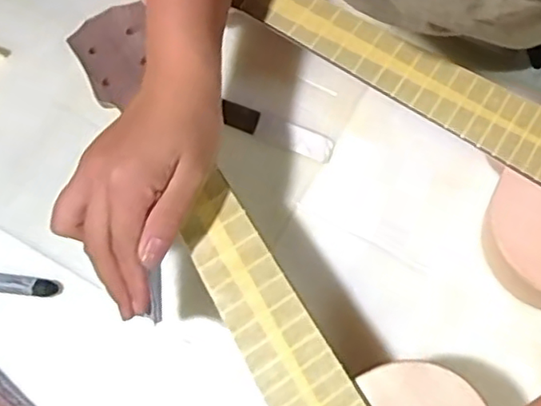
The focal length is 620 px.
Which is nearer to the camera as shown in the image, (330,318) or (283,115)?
(330,318)

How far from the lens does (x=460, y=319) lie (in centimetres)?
39.8

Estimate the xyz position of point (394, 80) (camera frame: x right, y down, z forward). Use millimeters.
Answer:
(79, -78, 382)

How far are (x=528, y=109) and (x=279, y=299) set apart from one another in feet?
0.61

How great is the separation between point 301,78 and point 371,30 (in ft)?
0.28

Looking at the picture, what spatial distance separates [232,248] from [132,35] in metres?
0.19

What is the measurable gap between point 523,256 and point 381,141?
136 millimetres

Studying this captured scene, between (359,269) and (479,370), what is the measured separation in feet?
0.32

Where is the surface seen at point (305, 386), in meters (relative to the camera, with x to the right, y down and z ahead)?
(0.021, 0.094, 0.343)

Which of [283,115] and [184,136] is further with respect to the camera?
[283,115]

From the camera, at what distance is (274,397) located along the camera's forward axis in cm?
34.6

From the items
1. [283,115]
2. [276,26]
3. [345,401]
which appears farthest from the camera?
[283,115]

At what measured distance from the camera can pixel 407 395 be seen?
333mm

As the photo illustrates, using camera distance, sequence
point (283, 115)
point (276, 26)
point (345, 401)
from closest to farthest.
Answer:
point (345, 401), point (276, 26), point (283, 115)

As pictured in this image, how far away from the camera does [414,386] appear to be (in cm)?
33.4

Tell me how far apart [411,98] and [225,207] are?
13.2 centimetres

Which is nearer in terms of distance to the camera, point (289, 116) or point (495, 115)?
point (495, 115)

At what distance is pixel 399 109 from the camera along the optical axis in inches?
17.13

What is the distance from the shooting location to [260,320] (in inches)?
14.16

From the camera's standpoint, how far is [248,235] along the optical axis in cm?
37.6

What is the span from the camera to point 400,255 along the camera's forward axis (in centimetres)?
41.6

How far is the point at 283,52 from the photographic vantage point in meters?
0.47

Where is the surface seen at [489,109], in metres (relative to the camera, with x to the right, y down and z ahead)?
(0.135, -0.057, 0.363)
